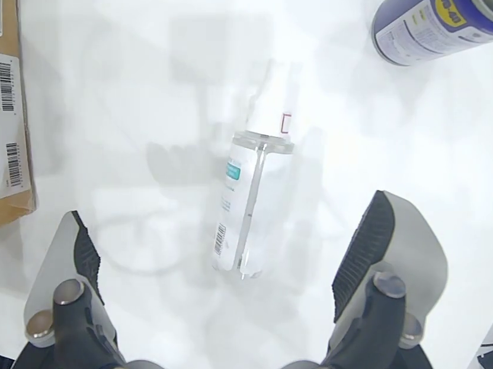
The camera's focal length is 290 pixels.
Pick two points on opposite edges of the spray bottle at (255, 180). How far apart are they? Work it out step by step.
True size ≈ 14.8 cm
Endpoints: (240, 277), (275, 62)
Size in the image = √((275 − 240)² + (277 − 62)²) = 218 px
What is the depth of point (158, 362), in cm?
27.9
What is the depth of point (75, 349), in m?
0.065
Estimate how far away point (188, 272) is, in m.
0.245
